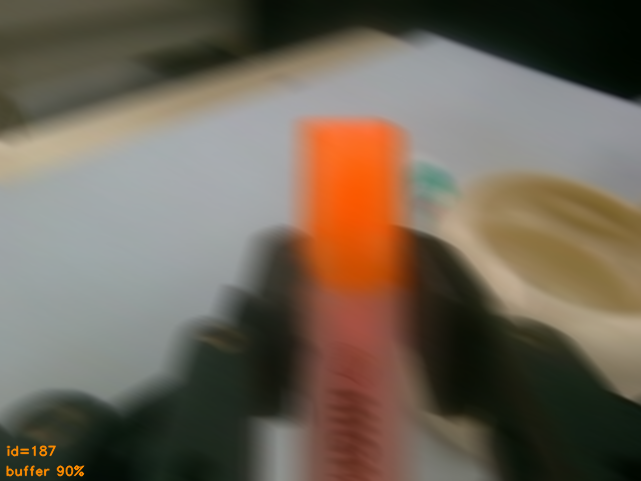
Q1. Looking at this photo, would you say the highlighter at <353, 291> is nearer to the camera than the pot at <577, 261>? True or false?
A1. true

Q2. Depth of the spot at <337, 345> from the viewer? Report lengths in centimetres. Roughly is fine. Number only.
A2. 8

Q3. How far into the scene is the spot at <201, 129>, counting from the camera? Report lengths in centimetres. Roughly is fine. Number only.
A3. 38

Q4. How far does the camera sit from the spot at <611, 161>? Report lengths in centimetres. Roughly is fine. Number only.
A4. 41

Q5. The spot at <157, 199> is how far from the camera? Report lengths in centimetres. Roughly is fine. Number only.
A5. 31

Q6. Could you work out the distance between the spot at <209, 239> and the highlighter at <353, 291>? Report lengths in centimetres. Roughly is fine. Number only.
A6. 21

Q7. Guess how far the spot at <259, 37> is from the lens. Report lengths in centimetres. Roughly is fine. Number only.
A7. 154

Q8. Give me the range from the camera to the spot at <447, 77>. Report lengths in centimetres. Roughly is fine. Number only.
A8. 52

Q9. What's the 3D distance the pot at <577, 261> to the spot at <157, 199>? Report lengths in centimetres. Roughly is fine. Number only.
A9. 26

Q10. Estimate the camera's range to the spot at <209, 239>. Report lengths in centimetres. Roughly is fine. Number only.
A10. 28

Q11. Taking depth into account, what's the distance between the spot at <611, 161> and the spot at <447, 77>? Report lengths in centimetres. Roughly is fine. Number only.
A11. 20

